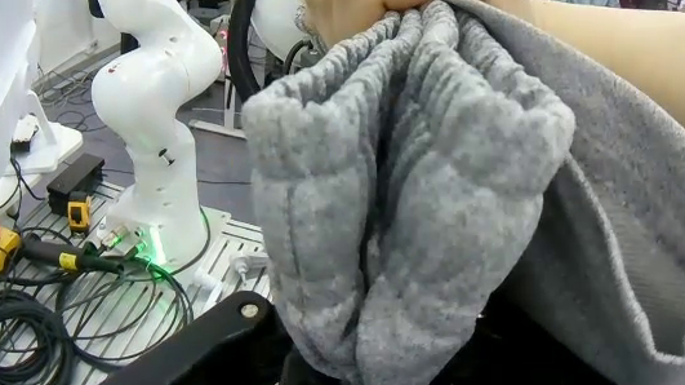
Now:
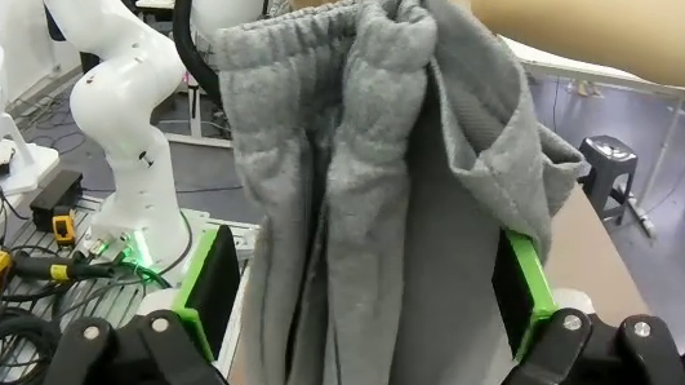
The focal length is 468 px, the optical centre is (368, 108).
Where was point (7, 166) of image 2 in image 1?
[27, 143]
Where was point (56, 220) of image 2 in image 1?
[71, 205]
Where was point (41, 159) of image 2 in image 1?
[64, 141]
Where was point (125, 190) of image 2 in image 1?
[144, 184]
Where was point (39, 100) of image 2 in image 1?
[73, 74]
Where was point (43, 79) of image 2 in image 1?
[79, 54]
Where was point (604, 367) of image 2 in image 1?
on the gripper
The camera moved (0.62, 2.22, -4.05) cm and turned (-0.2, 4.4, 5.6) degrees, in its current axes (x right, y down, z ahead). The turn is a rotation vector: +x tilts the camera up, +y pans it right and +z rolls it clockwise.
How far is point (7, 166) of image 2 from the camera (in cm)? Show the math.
Same point in image 1: (27, 143)
Lens distortion: too large to triangulate
Depth by eye ≈ 81.1 cm
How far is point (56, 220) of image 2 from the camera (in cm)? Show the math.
Same point in image 1: (71, 205)
Lens distortion: too large to triangulate
Depth by eye ≈ 75.2 cm
